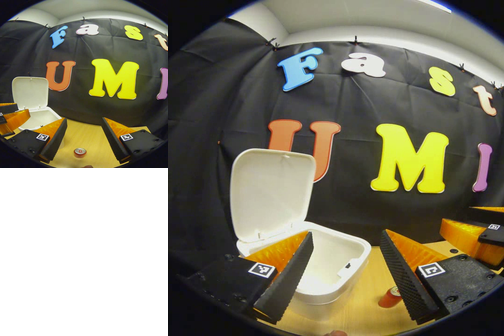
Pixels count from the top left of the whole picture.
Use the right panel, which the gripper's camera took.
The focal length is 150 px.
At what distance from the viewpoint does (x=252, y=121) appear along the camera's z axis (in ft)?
1.930

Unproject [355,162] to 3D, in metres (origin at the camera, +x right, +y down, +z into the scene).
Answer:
(0.075, -0.024, 0.578)

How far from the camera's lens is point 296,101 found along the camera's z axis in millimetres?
618

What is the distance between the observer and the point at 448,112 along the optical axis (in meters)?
0.555

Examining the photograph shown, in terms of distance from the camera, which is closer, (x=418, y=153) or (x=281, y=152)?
(x=281, y=152)

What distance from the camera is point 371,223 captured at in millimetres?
566

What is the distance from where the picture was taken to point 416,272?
0.059m

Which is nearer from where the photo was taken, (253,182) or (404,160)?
(253,182)

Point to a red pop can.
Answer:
(390, 297)

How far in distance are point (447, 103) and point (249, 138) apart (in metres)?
1.001

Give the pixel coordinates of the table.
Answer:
[370, 285]

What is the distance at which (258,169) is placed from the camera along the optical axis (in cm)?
22.3

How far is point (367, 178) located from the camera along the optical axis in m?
0.571

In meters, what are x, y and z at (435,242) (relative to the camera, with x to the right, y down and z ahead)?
(0.499, 0.439, 0.547)

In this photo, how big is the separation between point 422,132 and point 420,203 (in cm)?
35.5

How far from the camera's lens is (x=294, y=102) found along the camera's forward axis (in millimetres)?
618

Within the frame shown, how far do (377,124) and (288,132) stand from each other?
0.375 metres

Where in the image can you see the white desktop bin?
(332, 273)

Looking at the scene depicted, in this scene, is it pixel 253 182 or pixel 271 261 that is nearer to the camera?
pixel 271 261

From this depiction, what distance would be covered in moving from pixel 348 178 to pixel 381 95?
0.454m
